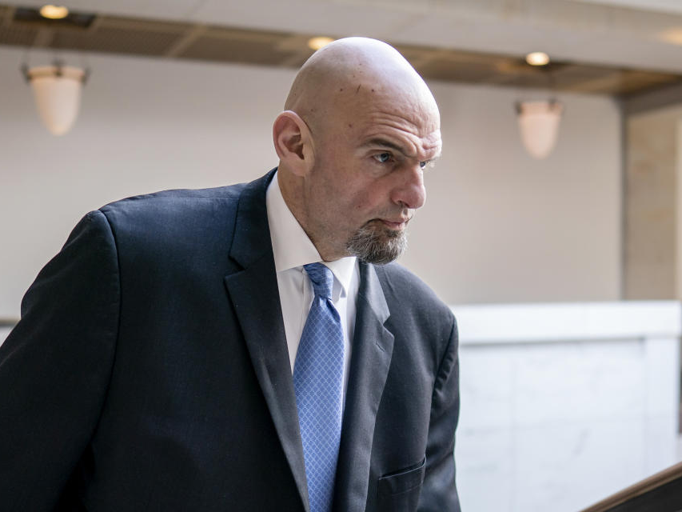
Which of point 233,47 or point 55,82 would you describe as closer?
point 55,82

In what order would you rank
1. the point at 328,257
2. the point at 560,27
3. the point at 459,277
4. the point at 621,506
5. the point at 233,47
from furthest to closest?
the point at 459,277 > the point at 233,47 > the point at 560,27 > the point at 328,257 > the point at 621,506

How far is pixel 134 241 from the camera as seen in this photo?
1.32 metres

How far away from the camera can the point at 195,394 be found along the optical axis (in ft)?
4.28

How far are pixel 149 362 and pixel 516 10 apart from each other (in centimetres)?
584

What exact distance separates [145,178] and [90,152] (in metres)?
0.63

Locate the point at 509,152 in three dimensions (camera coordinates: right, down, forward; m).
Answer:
(2.20, -1.35, 10.53)

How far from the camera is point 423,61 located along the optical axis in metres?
8.97

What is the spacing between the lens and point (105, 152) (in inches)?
346

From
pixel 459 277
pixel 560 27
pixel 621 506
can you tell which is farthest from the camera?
pixel 459 277

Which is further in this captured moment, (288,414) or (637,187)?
(637,187)

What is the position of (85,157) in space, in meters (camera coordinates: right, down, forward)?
(-2.73, -1.05, 8.70)

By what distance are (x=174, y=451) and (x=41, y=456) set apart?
203 millimetres

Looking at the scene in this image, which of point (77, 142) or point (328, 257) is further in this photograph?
point (77, 142)

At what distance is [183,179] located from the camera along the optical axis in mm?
9083

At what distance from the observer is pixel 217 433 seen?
1.31 meters

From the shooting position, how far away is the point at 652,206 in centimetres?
1084

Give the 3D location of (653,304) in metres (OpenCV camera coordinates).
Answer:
(2.38, 0.37, 6.14)

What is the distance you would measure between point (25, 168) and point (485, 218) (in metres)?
5.49

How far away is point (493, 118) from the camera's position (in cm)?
1048

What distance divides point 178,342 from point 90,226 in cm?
23

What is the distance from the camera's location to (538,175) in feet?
35.1

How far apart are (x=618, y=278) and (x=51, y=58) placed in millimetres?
7707
